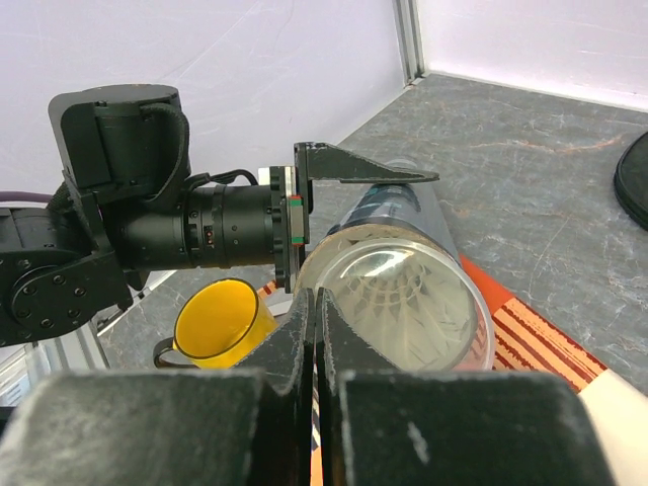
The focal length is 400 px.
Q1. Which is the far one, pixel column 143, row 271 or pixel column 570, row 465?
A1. pixel column 143, row 271

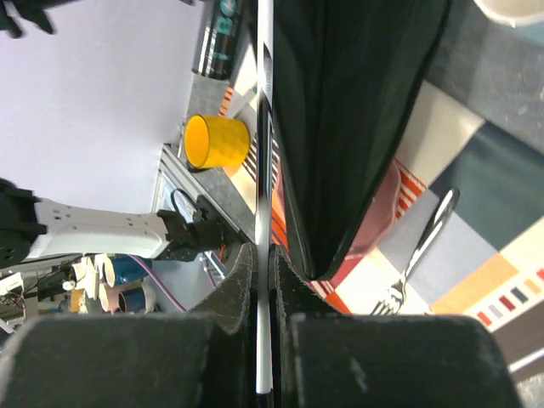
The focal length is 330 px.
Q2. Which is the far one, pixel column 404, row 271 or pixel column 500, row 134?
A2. pixel column 404, row 271

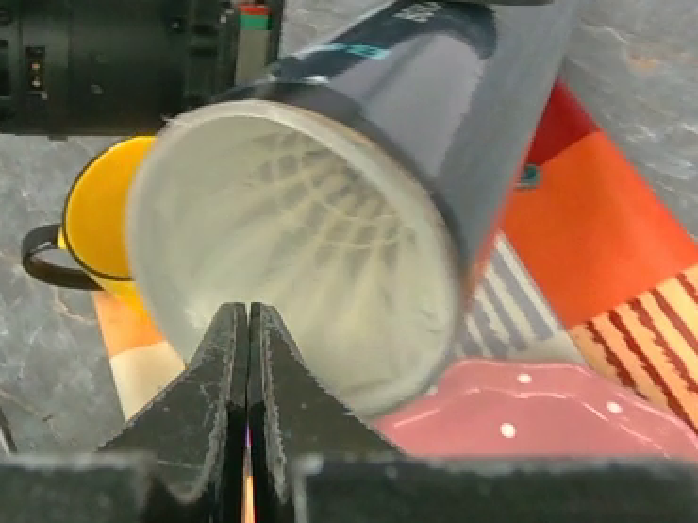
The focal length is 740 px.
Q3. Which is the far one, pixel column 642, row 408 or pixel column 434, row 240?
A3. pixel column 642, row 408

